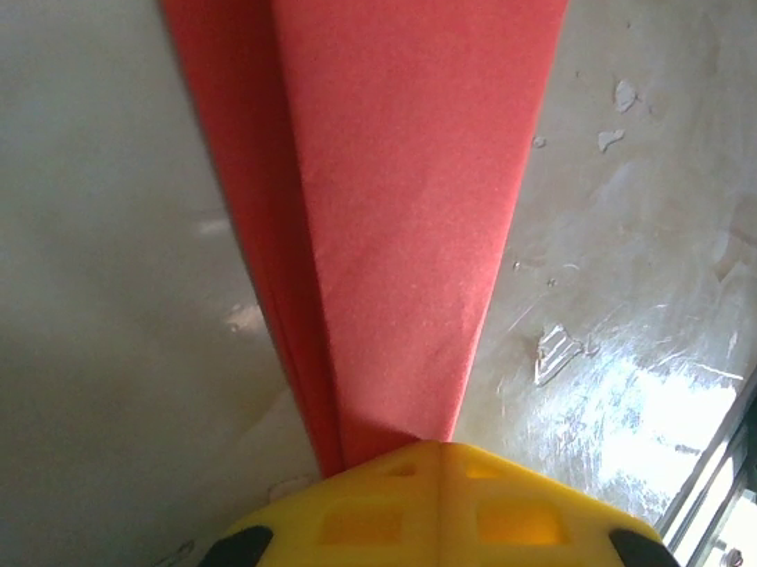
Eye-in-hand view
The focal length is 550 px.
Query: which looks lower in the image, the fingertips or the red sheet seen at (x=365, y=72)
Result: the fingertips
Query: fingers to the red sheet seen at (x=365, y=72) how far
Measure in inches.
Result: approximately 2.6in
